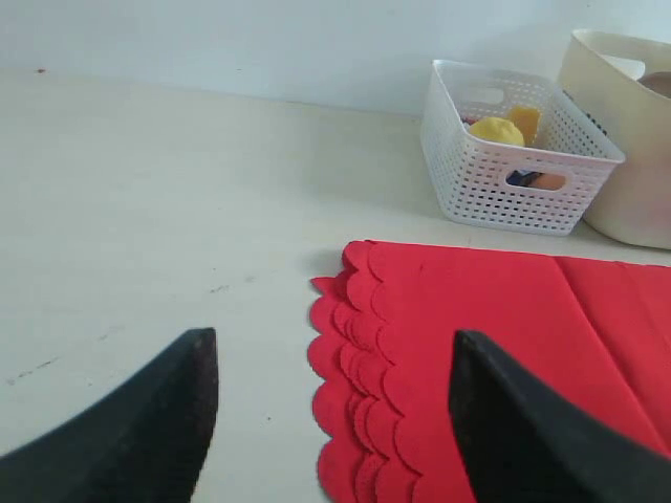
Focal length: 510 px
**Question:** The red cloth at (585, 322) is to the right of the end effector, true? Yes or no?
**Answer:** Yes

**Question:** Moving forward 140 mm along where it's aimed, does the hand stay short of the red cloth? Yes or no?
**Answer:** Yes

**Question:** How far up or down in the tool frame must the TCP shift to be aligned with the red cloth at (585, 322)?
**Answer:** 133 mm down

